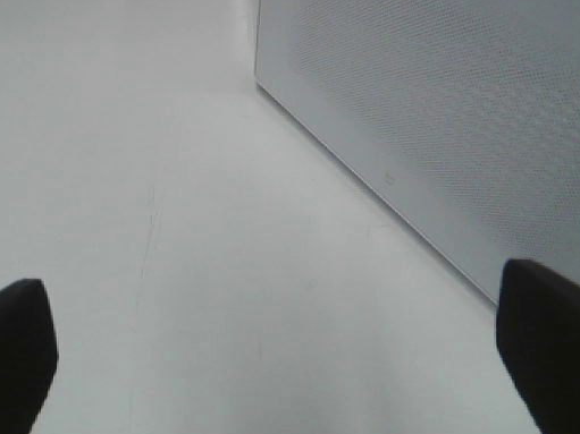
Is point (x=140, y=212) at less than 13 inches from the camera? nope
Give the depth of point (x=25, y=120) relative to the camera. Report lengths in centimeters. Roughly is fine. about 48 centimeters
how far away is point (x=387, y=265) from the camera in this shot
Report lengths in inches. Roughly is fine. about 17 inches
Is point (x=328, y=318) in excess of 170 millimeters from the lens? yep
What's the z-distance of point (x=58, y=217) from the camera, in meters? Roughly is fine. about 0.42 meters
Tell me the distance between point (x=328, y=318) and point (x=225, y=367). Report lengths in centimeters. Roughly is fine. about 8 centimeters
